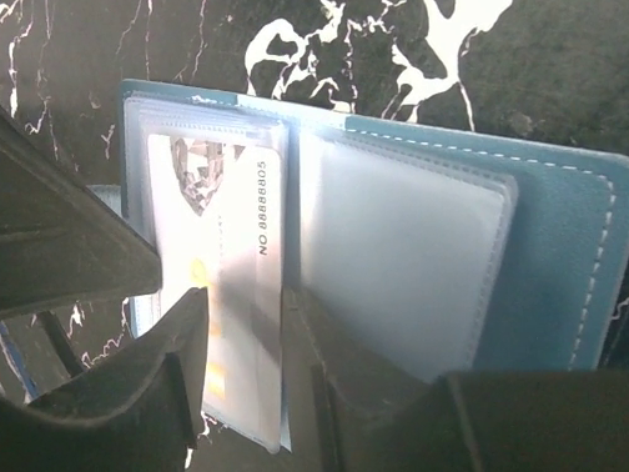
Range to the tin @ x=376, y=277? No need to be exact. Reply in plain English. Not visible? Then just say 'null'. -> null
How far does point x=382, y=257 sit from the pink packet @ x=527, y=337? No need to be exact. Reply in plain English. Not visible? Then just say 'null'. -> null
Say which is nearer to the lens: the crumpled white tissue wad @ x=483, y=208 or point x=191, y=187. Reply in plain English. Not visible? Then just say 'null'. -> null
